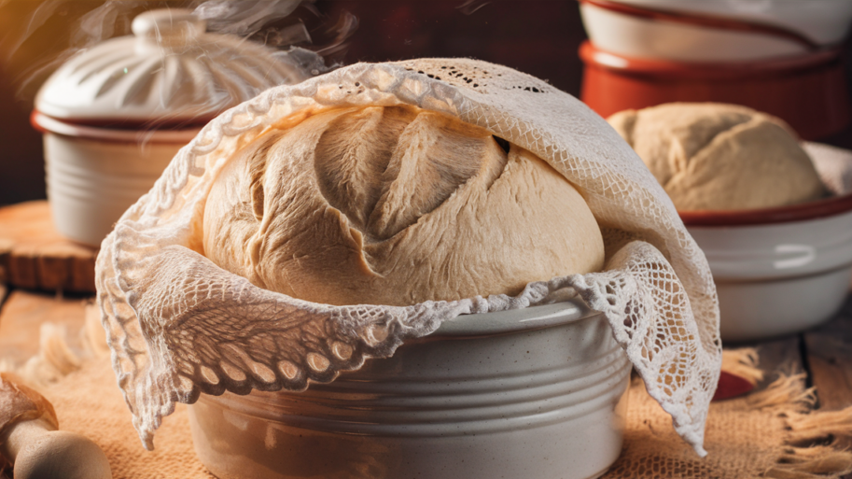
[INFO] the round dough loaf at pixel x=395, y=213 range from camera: 67 centimeters
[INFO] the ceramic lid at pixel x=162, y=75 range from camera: 99 centimeters
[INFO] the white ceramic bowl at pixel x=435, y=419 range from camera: 65 centimeters
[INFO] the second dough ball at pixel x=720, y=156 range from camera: 90 centimeters
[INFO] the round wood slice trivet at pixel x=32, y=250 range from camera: 104 centimeters
